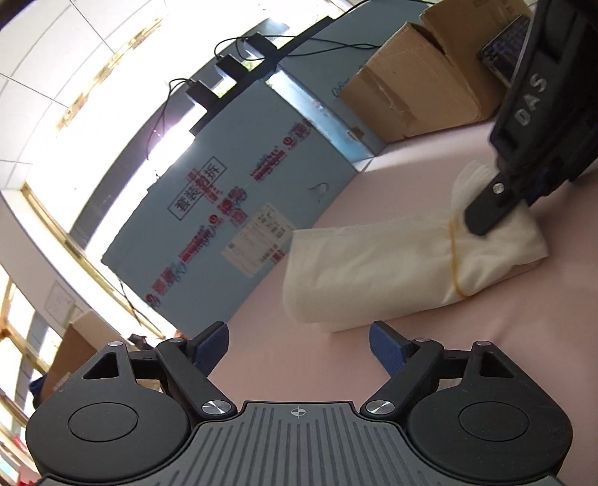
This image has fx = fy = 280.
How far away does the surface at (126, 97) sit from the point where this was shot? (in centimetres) 227.4 cm
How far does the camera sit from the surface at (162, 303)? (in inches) 19.4 in
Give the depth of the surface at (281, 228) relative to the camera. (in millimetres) 520 mm
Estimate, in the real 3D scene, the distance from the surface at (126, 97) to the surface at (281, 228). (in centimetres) 311.4 cm
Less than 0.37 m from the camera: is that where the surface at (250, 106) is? no
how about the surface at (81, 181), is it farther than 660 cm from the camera no
